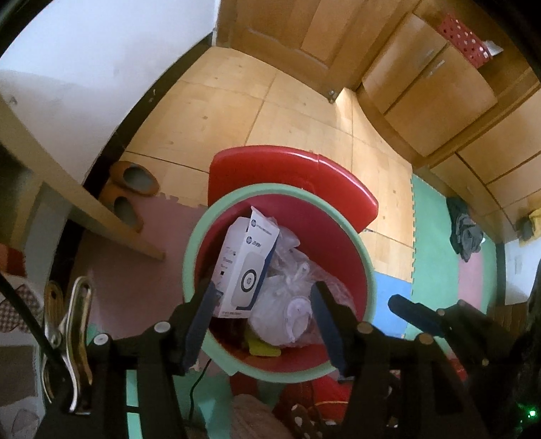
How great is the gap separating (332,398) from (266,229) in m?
0.509

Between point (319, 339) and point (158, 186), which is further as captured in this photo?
point (158, 186)

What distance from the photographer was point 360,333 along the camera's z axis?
0.070 meters

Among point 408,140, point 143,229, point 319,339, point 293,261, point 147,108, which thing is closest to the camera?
point 319,339

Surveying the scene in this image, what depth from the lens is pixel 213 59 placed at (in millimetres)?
1028

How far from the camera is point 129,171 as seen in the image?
0.667 metres

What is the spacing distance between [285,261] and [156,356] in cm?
29.0

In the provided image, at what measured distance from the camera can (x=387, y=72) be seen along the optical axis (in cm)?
83.6

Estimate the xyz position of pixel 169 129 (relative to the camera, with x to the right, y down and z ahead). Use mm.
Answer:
(-429, -396, 812)

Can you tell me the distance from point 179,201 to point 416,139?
1229 millimetres

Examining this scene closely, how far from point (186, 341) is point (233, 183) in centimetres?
27.1

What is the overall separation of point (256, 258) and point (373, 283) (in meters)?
0.165

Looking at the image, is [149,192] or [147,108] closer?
[149,192]

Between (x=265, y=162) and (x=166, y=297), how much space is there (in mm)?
574

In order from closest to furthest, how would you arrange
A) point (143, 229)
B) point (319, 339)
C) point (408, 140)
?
point (319, 339) < point (143, 229) < point (408, 140)

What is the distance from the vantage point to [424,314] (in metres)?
0.127

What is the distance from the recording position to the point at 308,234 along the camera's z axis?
0.355m

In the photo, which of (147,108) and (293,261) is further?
(147,108)

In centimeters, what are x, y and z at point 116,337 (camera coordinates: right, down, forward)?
(-52.5, 40.2, 52.6)

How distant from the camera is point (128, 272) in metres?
0.611

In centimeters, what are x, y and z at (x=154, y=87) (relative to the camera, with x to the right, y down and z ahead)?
(-51.8, -61.4, 75.8)

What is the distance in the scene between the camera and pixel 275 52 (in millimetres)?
1012

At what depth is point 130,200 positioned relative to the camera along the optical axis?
66.3cm
